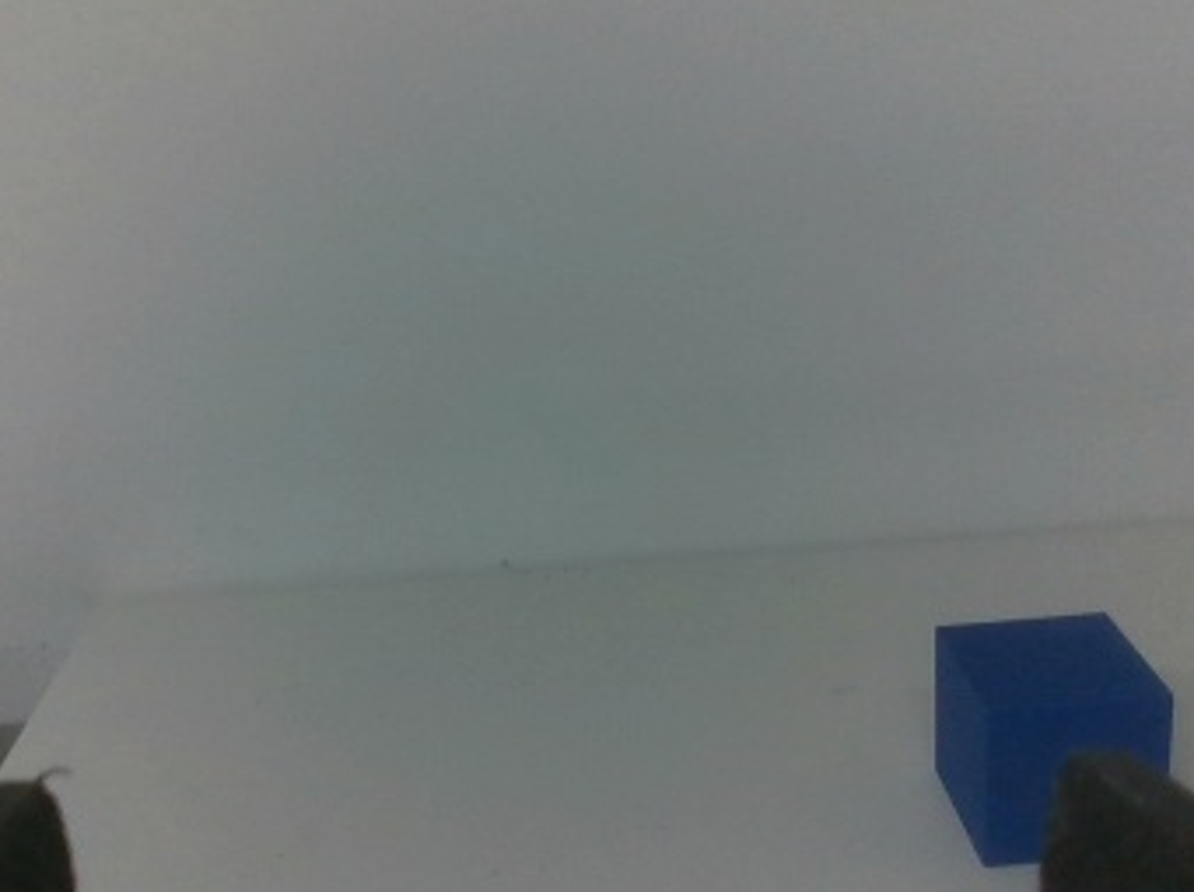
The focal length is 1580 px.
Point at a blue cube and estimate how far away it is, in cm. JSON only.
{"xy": [1048, 687], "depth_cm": 44.0}
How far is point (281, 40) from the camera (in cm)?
59.2
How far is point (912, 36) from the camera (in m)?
0.58
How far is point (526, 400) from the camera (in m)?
0.64
